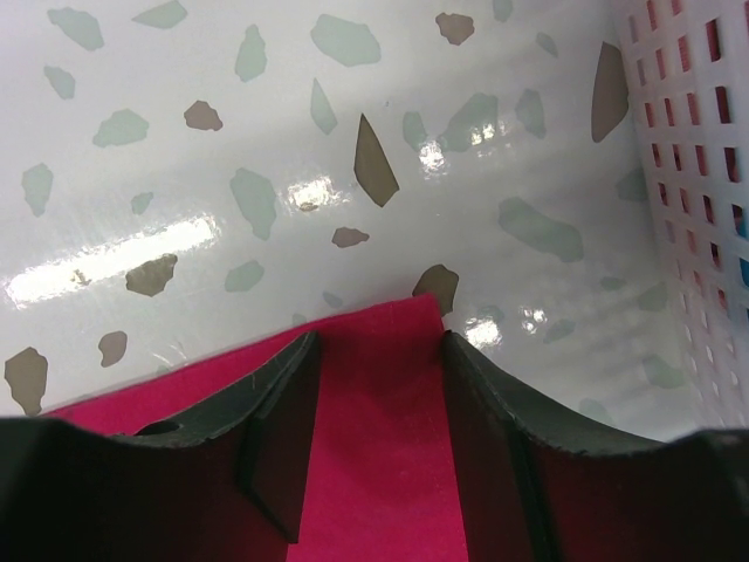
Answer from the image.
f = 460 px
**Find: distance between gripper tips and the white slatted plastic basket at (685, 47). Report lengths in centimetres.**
10.7 centimetres

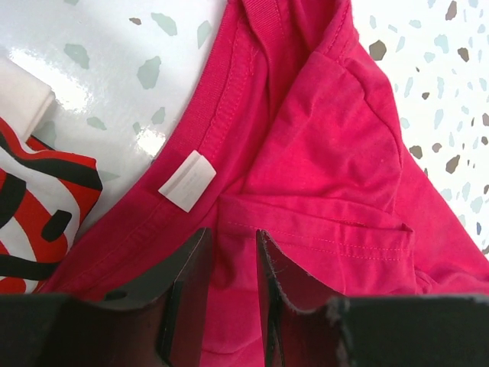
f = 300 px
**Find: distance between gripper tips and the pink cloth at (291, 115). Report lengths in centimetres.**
7.0 centimetres

